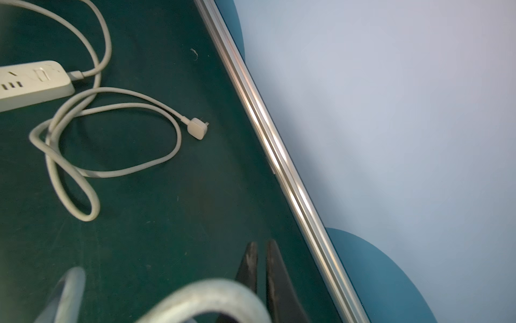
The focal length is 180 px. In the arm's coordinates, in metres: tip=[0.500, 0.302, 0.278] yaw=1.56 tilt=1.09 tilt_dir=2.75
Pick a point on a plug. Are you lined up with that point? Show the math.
Plug: pixel (197, 128)
Where the gripper would land, going straight down: (162, 257)
Gap right in the image ≈ 0.006 m
Gap up in the image ≈ 0.206 m
Image right, in the arm's axes = (cos(yaw), sin(yaw)) = (cos(1.56), sin(1.56)) = (0.011, 1.000)
Image up, in the arm's axes = (-sin(yaw), cos(yaw)) = (-1.000, 0.011)
Move = gap right · image right + gap up · image up = 0.006 · (0.011, 1.000) + 0.206 · (-1.000, 0.011) = (-0.206, 0.008) m
Target = tip + move = (0.500, 0.302) + (-0.206, 0.008) = (0.294, 0.310) m
Length of the move = √((-0.206)² + 0.008²) = 0.206 m
Lined up (within 0.02 m)? 0.206 ≥ 0.02, so no
